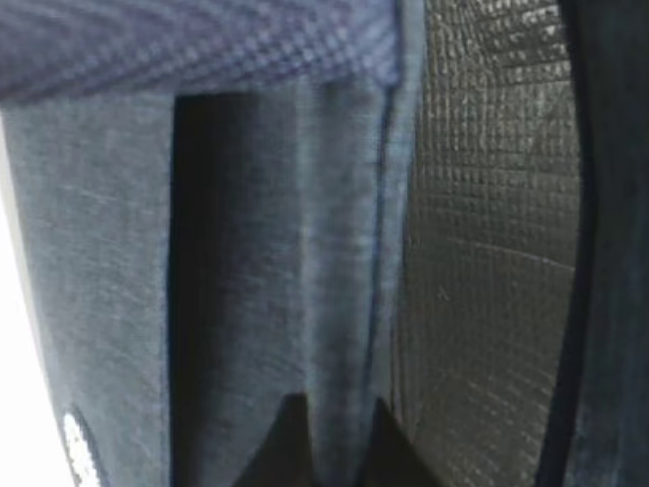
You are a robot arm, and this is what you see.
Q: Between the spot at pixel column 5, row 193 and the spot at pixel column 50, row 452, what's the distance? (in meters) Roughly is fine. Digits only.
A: 0.09
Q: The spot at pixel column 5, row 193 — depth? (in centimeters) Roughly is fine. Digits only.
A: 26
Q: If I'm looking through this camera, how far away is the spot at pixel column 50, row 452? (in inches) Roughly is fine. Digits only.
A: 11
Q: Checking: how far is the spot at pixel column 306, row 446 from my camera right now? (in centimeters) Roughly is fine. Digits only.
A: 10
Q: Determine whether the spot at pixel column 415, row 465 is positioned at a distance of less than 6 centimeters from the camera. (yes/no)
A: no
